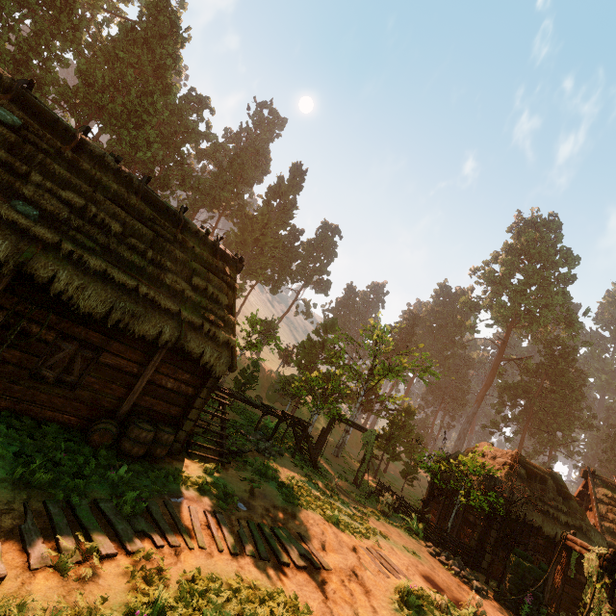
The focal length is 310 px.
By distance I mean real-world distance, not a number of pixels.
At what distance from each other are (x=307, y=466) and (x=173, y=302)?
40.1 ft

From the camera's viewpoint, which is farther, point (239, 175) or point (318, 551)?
point (239, 175)

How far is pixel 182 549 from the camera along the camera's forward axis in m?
5.96

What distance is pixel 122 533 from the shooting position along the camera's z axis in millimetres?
5453

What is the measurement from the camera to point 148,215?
11227 millimetres

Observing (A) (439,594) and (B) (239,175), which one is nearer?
(A) (439,594)

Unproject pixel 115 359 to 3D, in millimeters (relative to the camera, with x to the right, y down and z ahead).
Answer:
(-5468, 1459, 8727)

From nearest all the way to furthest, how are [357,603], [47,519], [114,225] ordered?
1. [47,519]
2. [357,603]
3. [114,225]

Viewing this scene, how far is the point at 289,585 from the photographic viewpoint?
656 cm

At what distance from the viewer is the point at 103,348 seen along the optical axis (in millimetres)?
8516

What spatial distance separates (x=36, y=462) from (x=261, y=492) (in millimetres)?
6637

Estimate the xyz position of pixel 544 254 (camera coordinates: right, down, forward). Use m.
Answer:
(42.22, -9.54, 55.03)

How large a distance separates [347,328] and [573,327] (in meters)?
37.4

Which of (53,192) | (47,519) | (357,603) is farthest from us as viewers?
(53,192)

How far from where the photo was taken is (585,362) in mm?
77188

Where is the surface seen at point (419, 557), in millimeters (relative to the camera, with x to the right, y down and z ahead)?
(4500, 10111, 12469)

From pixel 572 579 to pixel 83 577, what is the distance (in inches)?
888

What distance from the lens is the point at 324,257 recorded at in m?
61.7

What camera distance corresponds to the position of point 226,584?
564 centimetres

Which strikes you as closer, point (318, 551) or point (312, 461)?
point (318, 551)

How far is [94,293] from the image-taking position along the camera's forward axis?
7.90 meters

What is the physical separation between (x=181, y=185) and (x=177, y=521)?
4383cm

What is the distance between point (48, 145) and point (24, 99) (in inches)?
63.6
